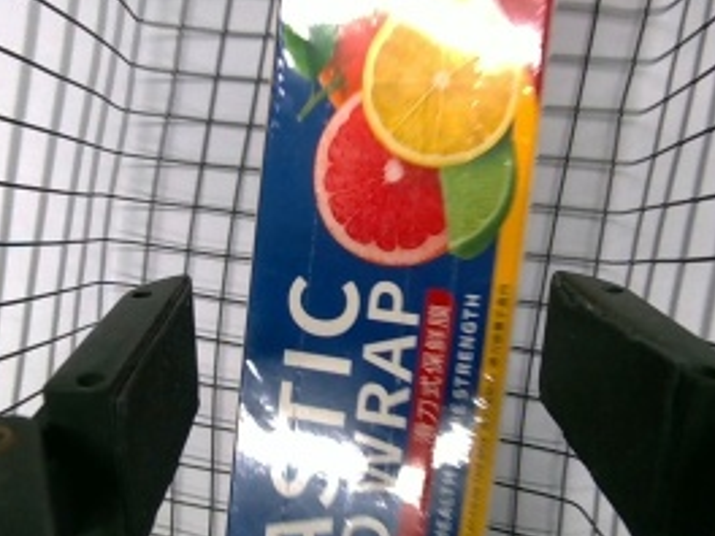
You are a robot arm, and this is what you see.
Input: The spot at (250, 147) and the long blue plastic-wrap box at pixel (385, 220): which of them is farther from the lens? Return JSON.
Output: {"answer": "spot at (250, 147)"}
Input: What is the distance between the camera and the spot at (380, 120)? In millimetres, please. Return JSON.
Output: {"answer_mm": 111}
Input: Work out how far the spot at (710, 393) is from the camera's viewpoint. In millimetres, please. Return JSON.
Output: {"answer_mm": 66}
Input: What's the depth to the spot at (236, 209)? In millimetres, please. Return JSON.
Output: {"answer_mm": 178}
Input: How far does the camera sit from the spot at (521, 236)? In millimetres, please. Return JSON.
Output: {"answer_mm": 110}
